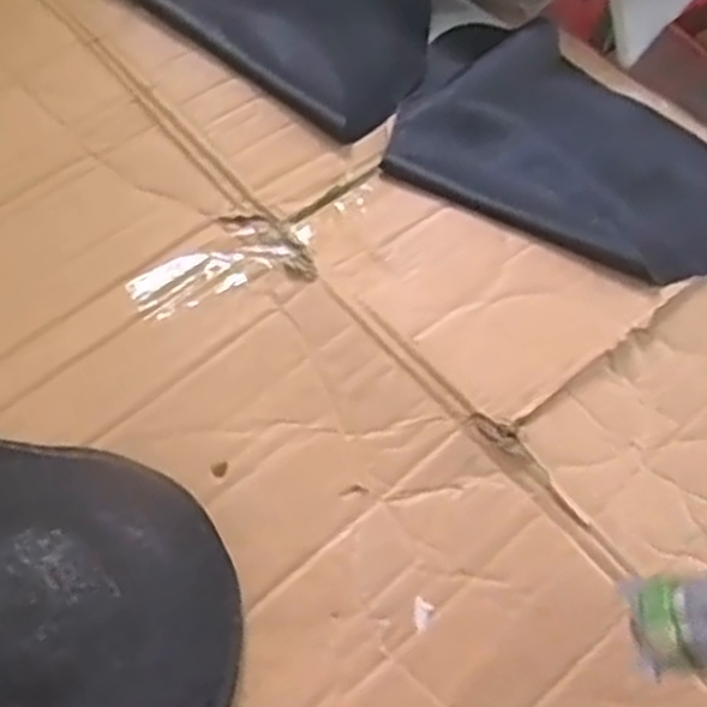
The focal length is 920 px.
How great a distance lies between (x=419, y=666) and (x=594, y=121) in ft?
1.619

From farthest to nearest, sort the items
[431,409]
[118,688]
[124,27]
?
[124,27] → [431,409] → [118,688]

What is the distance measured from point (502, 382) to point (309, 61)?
0.335 meters

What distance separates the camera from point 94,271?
0.678 metres

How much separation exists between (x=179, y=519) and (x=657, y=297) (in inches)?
15.32

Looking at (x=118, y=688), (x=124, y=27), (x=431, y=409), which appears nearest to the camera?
(x=118, y=688)

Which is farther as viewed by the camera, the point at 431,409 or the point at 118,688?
the point at 431,409

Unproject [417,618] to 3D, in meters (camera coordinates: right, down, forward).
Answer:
(0.035, 0.162, 0.599)

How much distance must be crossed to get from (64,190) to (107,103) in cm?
9.3

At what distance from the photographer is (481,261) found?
719 millimetres

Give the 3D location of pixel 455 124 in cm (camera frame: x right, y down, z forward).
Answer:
(8.3, -19.7, 79.2)

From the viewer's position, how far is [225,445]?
63.5 cm

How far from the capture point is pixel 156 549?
579mm

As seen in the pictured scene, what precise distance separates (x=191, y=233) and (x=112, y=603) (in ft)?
0.932

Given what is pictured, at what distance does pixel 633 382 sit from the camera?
704 millimetres

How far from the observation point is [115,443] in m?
0.620

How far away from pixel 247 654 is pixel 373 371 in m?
0.208

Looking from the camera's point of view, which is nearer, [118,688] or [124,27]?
[118,688]

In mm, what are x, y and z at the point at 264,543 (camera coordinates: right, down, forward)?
(-61, 122, 609)

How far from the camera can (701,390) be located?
27.86 inches

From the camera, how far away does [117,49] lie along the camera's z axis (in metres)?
0.765

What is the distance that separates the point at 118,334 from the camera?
0.656 m
